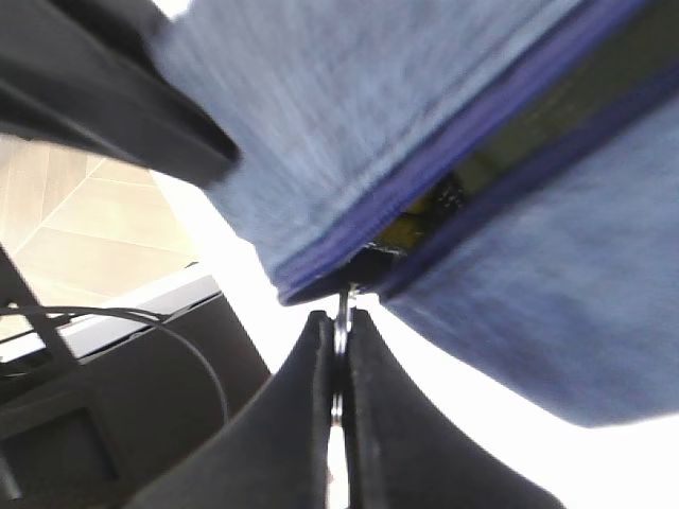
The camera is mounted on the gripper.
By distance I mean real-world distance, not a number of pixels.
As the crow flies, pixel (314, 391) to pixel (515, 449) is 19.1 cm.
As the crow flies, pixel (458, 400) to pixel (399, 424) is 19.1 cm.
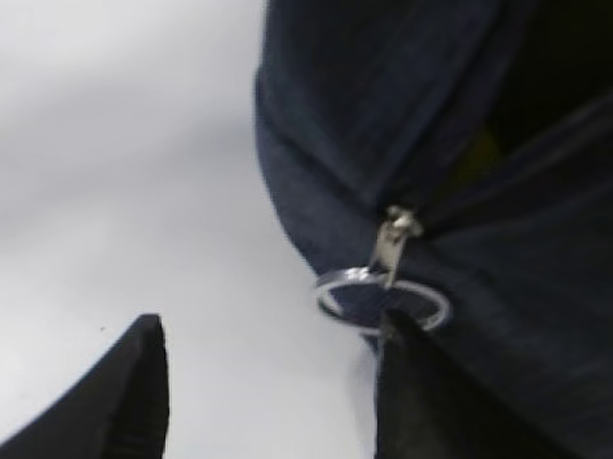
As the crow flies, pixel (242, 261) to pixel (224, 340) is 3.0 cm.
As the crow flies, pixel (242, 64) to pixel (274, 369) is 13.4 cm.
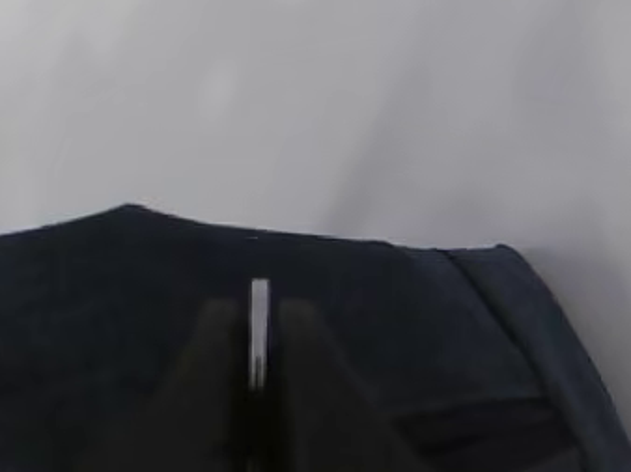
As the crow flies, pixel (256, 433) to pixel (551, 165) is 21.1 cm.
As the crow flies, pixel (568, 228) to pixel (12, 64) is 30.3 cm.
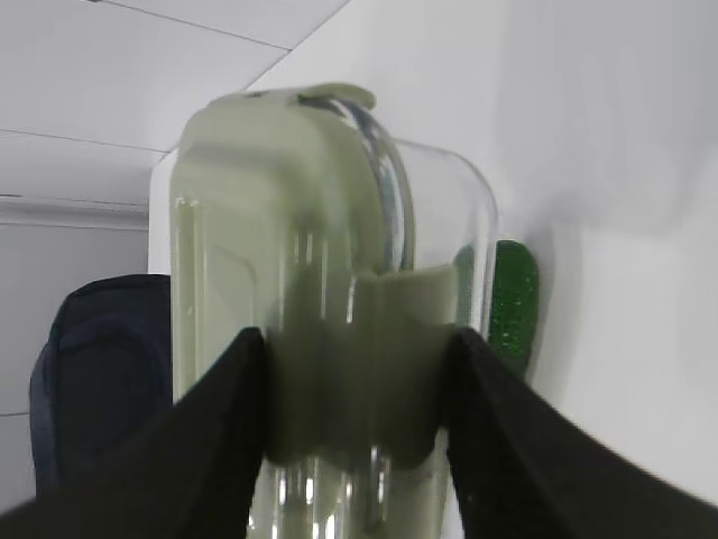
As the crow flies, pixel (35, 310) to pixel (62, 280) is 7.3 cm.
As the crow flies, pixel (442, 80) to pixel (40, 276) is 100.1 cm.
